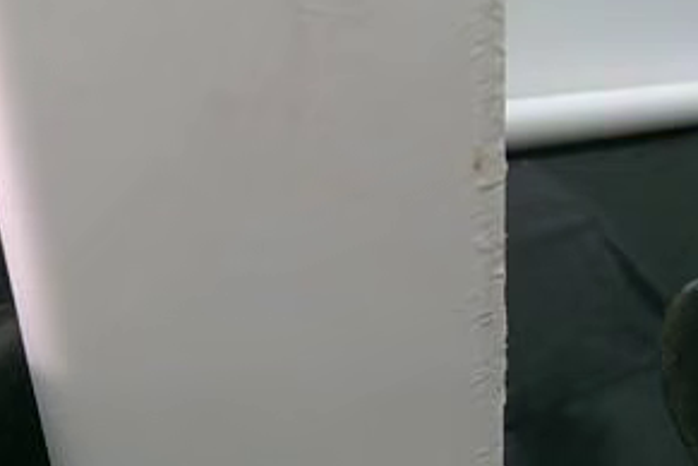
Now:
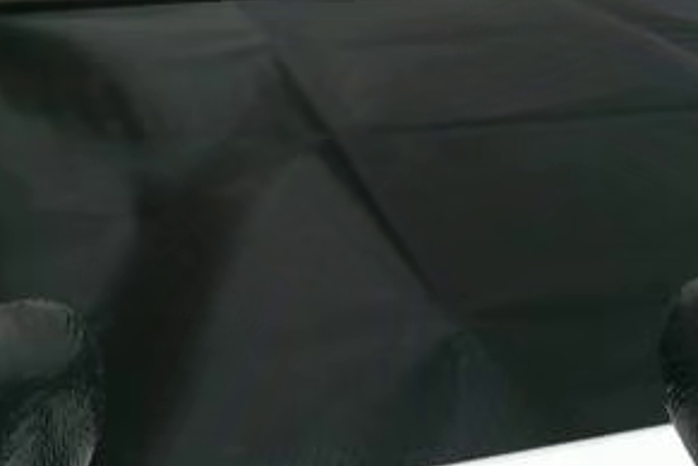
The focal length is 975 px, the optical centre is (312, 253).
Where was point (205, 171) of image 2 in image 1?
[562, 390]
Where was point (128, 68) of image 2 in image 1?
hidden
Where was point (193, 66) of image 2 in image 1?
[516, 253]
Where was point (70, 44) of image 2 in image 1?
hidden
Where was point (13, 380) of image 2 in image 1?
on the gripper
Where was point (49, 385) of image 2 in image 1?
on the gripper
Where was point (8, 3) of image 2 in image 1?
hidden
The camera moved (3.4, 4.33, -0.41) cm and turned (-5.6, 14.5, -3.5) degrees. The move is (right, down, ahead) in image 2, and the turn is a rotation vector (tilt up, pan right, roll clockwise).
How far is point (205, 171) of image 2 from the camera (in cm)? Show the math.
In image 1: (562, 390)
Lens distortion: small
Corrected for the turn = (562, 390) rotated by (5.6, -14.5, 3.5) degrees = (303, 298)
Parallax in y = 298 − 171 = 127 px
Pixels from centre = 298 − 253 = 45 px
Depth = (focal length × move down − pixels from centre × move ahead) / parallax = (975 × 4.33 − 45 × (-0.41)) / 127 = (4221.75 − (-18.45)) / 127 = 4240.2 / 127 = 33.4 cm
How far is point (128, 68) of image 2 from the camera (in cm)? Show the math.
In image 1: hidden, so can't triangulate
Depth ≈ 42.9 cm
